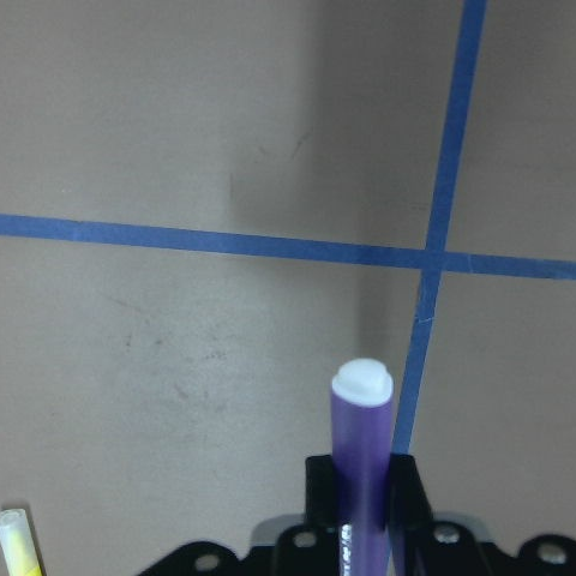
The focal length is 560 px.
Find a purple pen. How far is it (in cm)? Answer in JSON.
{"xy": [363, 384], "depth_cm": 14.1}
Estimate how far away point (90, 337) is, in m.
0.283
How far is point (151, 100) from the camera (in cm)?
24.4
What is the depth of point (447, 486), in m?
0.335
